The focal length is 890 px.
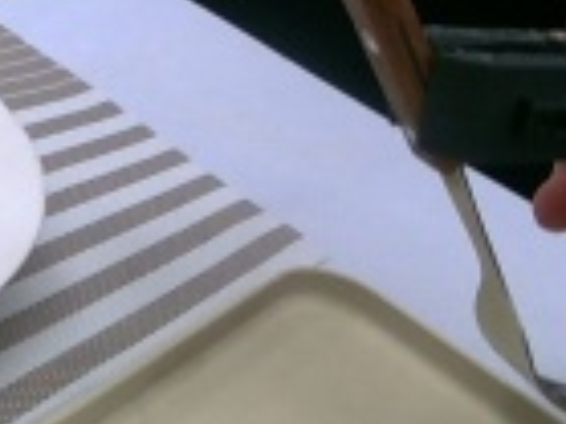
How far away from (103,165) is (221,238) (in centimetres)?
6.4

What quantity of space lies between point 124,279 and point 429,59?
178 millimetres

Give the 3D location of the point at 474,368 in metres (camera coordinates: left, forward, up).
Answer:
(-0.072, 0.359, -0.059)

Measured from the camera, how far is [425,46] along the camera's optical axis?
0.20 m

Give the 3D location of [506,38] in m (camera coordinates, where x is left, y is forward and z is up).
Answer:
(-0.053, 0.220, 0.043)

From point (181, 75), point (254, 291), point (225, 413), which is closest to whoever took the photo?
point (225, 413)

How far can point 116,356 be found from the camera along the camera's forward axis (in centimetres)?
30.1

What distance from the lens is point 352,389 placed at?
1.107ft

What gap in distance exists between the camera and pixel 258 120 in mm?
508

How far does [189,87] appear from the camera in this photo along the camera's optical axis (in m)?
0.51

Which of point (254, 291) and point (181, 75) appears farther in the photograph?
point (181, 75)

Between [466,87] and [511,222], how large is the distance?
34.0cm

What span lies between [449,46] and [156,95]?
0.29 meters

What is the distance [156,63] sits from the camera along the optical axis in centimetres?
51.7

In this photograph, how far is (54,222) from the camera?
0.35 meters

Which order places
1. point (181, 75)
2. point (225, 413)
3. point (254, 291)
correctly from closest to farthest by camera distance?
1. point (225, 413)
2. point (254, 291)
3. point (181, 75)

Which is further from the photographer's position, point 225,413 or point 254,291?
point 254,291

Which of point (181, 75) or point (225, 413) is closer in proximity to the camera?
point (225, 413)

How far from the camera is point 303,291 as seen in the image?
37.0 centimetres

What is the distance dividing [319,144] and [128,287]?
205mm

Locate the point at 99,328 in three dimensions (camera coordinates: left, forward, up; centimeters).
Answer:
(6.5, 31.0, -4.0)

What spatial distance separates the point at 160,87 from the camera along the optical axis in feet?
1.62

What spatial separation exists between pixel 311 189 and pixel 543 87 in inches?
10.48
